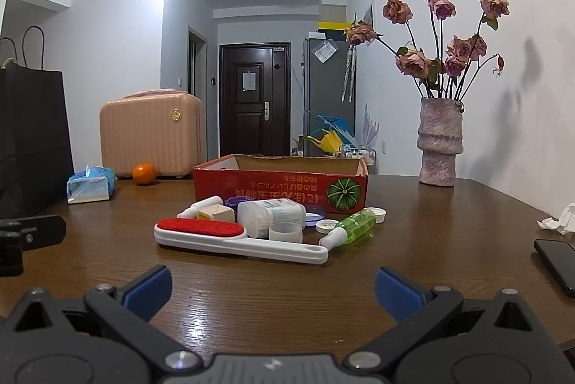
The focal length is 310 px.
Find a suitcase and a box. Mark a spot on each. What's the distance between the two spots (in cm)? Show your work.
Suitcase: pixel (156, 127), depth: about 78.7 cm
Box: pixel (332, 184), depth: about 52.3 cm
Difference in the image plane: about 45.1 cm
Depth difference = 78.7 - 52.3 = 26.4 cm
Distance = sqrt(difference in the image plane^2 + depth difference^2) = sqrt(45.1^2 + 26.4^2) = 52.3 cm
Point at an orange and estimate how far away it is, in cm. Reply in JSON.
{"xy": [144, 173], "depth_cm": 74.1}
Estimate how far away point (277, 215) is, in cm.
41.7
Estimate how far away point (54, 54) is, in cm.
269.3
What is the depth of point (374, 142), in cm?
234.4
